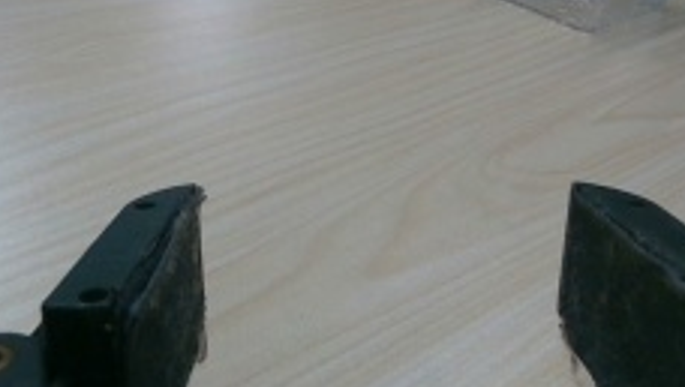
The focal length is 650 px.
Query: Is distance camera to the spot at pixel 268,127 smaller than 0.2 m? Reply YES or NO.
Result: NO
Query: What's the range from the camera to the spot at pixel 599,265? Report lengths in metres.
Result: 0.09 m
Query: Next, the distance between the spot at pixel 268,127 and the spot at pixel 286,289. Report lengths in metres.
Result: 0.09 m
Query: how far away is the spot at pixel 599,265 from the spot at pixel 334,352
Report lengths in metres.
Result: 0.10 m
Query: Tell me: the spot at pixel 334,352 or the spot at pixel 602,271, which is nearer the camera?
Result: The spot at pixel 602,271
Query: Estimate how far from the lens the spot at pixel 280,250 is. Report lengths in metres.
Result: 0.21 m
